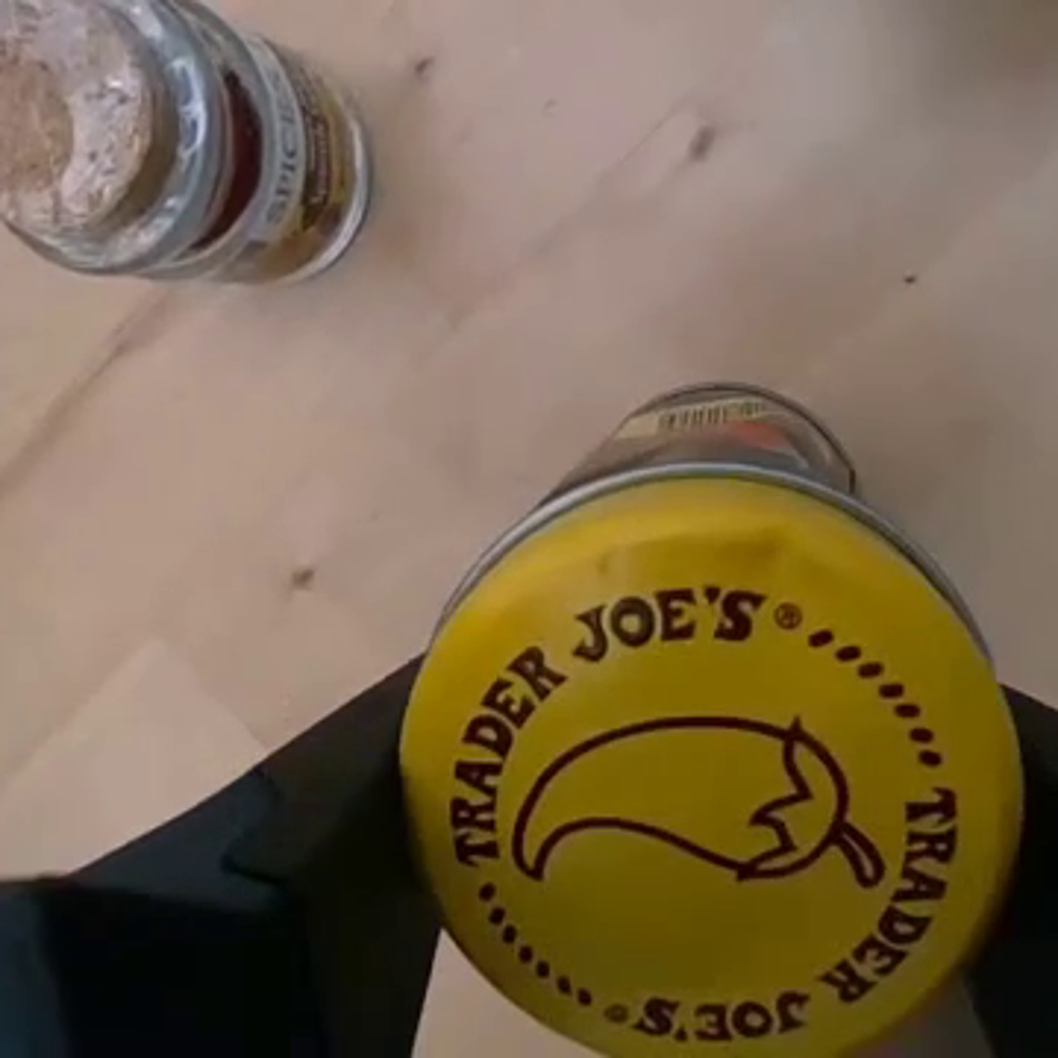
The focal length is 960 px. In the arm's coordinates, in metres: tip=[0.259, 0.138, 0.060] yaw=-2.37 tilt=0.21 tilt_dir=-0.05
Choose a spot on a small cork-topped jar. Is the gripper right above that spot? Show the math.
Small cork-topped jar: pixel (154, 133)
Spot straight below the gripper: (668, 704)
Offset right in the picture ≈ -0.066 m
Offset up in the picture ≈ 0.067 m
Picture right, in the arm's axes = (cos(yaw), sin(yaw)) = (cos(-2.37), sin(-2.37)) = (-0.717, -0.697)
Picture up, in the arm's axes = (-sin(yaw), cos(yaw)) = (0.697, -0.717)
Move = offset right × picture right + offset up × picture up = -0.066 × (-0.717, -0.697) + 0.067 × (0.697, -0.717) = (0.094, -0.002) m
Goal = tip + move = (0.259, 0.138) + (0.094, -0.002) = (0.353, 0.136) m
Distance to move = √(0.094² + (-0.002)²) = 0.094 m
Lined up (within 0.02 m)? 0.094 ≥ 0.02, so no
